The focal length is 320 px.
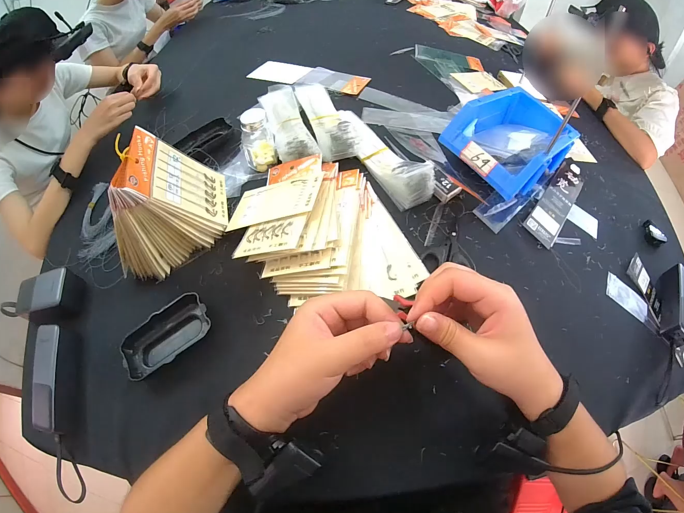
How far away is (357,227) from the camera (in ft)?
1.062

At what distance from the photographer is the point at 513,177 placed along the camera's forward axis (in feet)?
1.103

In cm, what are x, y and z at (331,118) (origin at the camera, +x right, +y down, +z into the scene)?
(-1.7, -19.7, 42.2)

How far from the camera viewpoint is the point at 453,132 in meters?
0.373

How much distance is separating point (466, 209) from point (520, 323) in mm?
200

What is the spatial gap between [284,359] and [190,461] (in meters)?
0.114

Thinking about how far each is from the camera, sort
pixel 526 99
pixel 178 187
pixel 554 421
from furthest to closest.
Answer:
pixel 526 99
pixel 178 187
pixel 554 421

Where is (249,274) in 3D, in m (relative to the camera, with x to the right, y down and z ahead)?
(-0.098, 0.017, 0.325)

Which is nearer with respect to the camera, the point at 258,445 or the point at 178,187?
the point at 258,445

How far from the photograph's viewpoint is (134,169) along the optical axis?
0.228 metres

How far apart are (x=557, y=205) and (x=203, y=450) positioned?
499mm

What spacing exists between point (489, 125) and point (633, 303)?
1.136ft

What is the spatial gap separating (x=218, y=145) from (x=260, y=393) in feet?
1.146

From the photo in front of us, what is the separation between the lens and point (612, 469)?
0.169 m

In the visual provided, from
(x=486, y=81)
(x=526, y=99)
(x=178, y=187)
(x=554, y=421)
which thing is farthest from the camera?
(x=486, y=81)

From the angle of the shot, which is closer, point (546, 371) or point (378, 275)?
point (546, 371)

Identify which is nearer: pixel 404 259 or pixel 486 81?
pixel 404 259

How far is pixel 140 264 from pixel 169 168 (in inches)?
4.22

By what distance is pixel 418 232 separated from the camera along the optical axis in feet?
1.145

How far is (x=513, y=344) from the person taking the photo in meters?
0.196

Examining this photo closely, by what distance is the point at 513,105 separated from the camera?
406 millimetres

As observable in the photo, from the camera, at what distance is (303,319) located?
0.229 m

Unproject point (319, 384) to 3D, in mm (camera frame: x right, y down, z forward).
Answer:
(-16, 86, 202)
